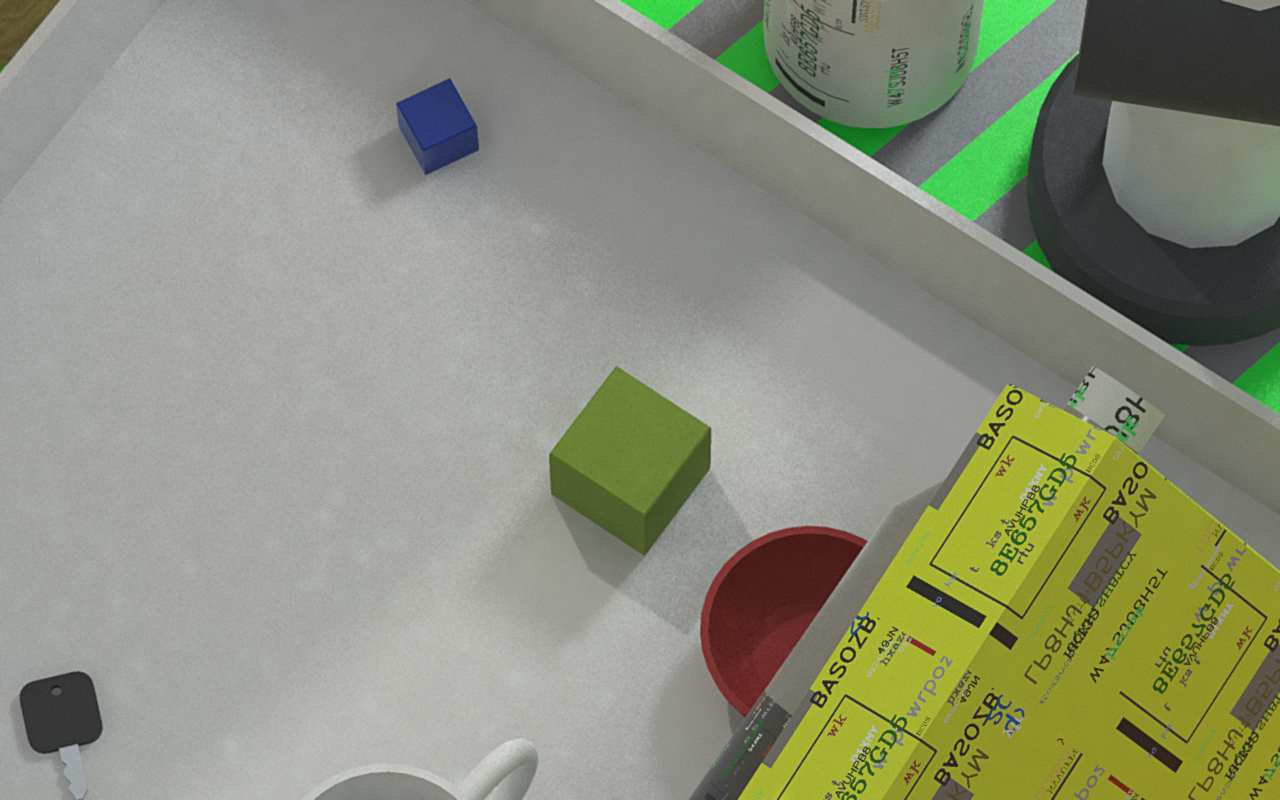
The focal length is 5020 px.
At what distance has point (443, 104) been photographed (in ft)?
6.210

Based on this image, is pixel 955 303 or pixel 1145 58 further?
pixel 955 303

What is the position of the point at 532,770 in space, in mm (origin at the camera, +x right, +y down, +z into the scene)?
(-38, 131, 1772)

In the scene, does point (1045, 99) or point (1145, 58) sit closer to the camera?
point (1145, 58)

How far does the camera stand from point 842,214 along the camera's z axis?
1.876 m

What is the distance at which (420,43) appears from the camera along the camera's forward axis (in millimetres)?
1928

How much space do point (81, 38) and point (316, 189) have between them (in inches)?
4.16

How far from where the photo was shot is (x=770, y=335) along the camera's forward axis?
6.175ft

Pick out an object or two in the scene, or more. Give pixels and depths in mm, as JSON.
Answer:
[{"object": "cube", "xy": [630, 460], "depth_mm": 1818}]

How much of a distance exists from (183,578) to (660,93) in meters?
0.256

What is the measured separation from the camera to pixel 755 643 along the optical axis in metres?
1.833

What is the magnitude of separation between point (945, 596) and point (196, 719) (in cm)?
34.5

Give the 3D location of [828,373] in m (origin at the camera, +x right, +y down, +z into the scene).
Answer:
(0.071, -0.010, 1.876)

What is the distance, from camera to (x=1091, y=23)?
170.0cm

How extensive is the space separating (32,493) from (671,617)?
242 millimetres

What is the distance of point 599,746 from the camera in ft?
5.979

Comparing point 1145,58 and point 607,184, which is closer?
point 1145,58

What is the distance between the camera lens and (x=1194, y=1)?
5.546 ft
